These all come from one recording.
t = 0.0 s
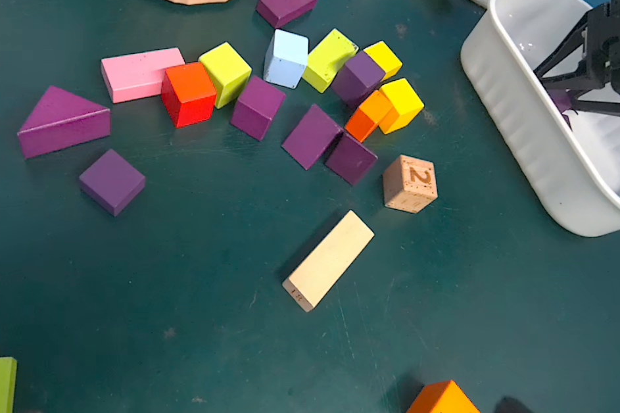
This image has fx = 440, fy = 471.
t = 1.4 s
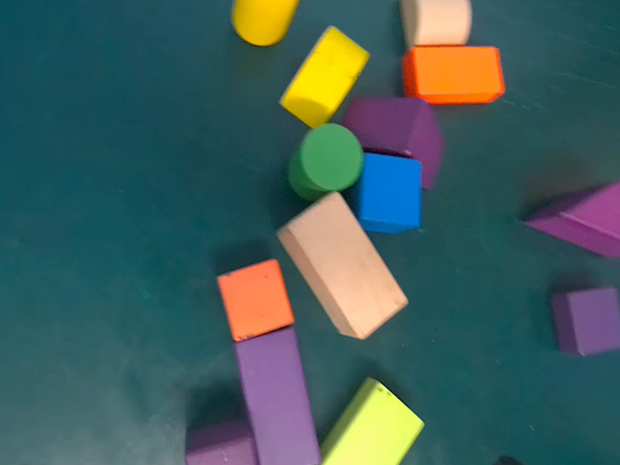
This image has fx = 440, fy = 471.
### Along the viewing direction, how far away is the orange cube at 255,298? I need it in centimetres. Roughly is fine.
21 centimetres

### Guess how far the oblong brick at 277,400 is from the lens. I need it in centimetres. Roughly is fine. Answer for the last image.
21 centimetres

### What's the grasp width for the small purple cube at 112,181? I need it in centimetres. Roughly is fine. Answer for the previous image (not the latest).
3 centimetres

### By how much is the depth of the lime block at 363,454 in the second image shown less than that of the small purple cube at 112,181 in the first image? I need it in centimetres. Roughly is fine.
7 centimetres

